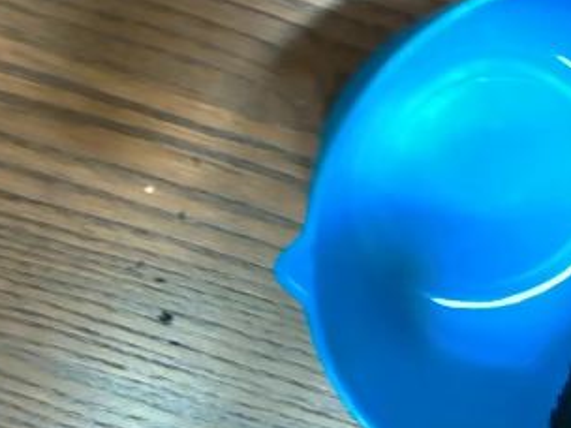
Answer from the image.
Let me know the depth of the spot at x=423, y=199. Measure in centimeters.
About 13.6 cm
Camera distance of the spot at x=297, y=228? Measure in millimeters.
About 141 mm
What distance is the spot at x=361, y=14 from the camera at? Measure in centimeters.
About 12.7 cm
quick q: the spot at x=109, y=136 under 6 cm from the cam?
Nope
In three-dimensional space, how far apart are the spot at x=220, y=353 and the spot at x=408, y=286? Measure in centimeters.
About 4.8 cm
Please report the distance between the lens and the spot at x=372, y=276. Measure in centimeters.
About 13.6 cm
